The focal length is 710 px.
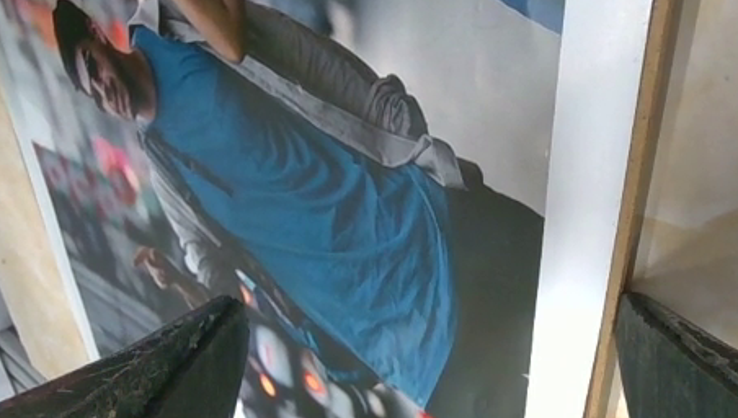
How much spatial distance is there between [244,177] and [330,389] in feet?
0.257

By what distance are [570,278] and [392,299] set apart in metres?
0.063

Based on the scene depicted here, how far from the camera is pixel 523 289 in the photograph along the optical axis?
160 mm

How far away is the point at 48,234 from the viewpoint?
0.393 meters

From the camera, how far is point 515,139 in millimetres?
144

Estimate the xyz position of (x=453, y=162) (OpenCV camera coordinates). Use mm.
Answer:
(20, -11, 160)

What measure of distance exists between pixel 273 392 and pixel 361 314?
82 millimetres

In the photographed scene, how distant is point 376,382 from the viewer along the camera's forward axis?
0.732ft

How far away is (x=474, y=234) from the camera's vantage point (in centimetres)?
16.5

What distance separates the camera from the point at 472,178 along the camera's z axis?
0.516 ft

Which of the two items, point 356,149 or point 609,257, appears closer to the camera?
point 609,257

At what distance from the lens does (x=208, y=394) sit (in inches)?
5.02

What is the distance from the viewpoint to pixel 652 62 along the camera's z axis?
0.118m

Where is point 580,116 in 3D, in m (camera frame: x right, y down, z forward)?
(0.040, -0.018, 0.131)

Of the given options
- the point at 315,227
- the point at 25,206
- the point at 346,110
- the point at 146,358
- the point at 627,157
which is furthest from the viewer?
the point at 25,206

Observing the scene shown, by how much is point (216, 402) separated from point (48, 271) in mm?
330

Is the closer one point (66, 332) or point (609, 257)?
point (609, 257)

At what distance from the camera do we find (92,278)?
370 millimetres

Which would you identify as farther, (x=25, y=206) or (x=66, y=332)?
(x=66, y=332)

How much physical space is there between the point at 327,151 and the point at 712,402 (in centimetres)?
12.3

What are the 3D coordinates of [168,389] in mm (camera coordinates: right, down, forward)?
(-30, 27, 110)

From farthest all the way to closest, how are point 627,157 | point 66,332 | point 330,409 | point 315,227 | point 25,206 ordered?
point 66,332 > point 25,206 > point 330,409 > point 315,227 > point 627,157

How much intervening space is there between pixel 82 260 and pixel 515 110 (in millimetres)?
290
